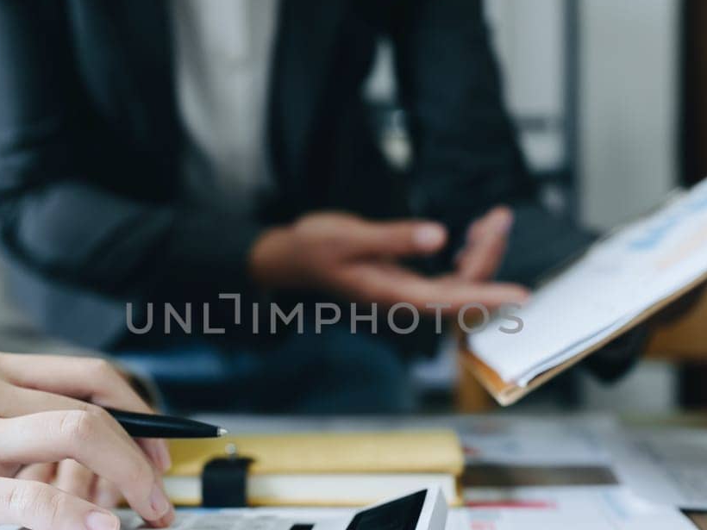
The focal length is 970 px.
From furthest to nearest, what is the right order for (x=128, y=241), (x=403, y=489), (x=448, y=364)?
(x=448, y=364) → (x=128, y=241) → (x=403, y=489)

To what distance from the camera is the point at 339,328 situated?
1012mm

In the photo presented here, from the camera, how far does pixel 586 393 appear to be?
176 centimetres

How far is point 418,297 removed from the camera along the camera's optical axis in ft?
2.56

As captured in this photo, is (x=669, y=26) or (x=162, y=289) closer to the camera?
(x=162, y=289)

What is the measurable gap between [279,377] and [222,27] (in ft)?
1.20

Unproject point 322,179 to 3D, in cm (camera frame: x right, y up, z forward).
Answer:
(-3, 9, 102)

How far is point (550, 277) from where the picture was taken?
2.55ft

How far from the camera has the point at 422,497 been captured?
0.42 metres

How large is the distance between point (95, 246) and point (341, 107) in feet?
0.98

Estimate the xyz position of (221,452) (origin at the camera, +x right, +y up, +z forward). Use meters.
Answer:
(-0.08, -0.11, 0.56)

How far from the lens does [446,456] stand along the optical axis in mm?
540

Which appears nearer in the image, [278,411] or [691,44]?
[278,411]

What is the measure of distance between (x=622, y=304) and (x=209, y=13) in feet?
2.06

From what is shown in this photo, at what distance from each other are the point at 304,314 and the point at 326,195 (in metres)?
0.13

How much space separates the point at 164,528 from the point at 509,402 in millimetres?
188

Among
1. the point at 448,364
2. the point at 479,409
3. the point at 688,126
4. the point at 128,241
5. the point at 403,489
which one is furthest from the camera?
the point at 688,126

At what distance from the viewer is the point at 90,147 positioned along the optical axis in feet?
3.11

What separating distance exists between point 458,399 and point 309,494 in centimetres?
75

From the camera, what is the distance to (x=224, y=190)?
39.3 inches

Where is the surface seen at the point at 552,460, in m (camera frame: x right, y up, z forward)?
(0.14, -0.14, 0.66)

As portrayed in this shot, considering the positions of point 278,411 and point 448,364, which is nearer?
point 278,411

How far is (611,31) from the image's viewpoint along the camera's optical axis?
179 cm
